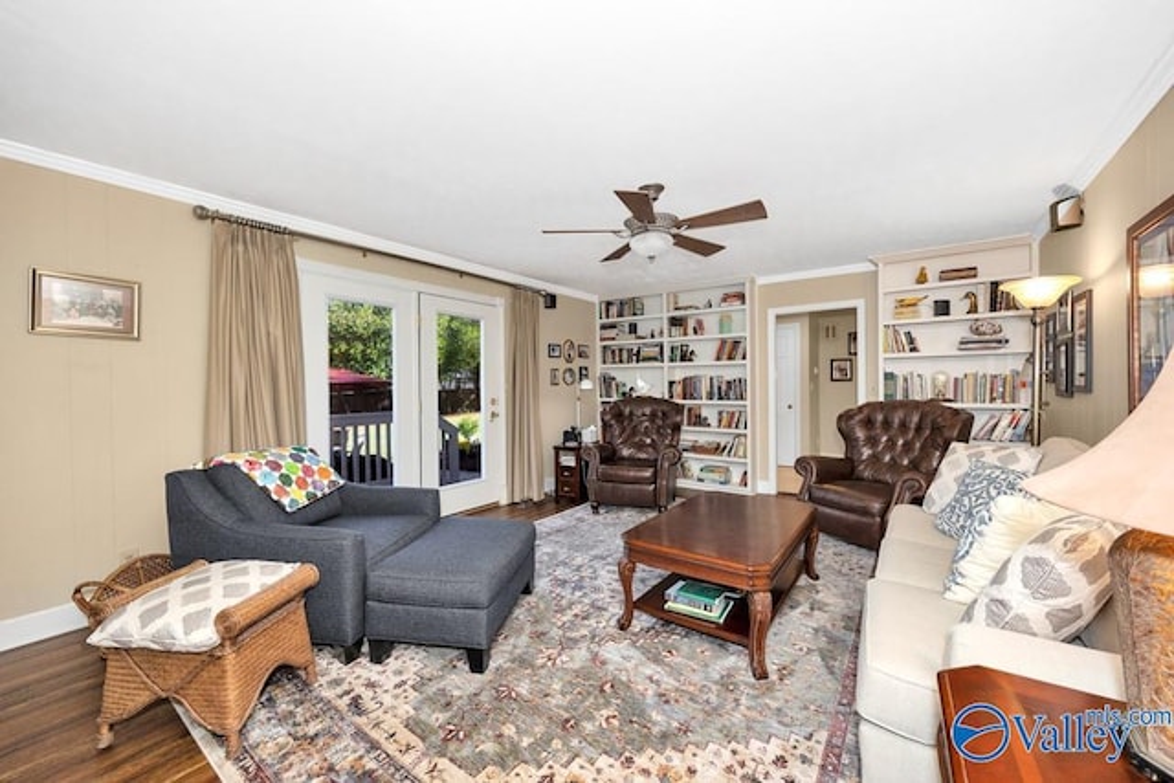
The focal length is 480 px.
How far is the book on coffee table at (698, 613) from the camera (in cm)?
221.9
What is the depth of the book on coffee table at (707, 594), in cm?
228.5
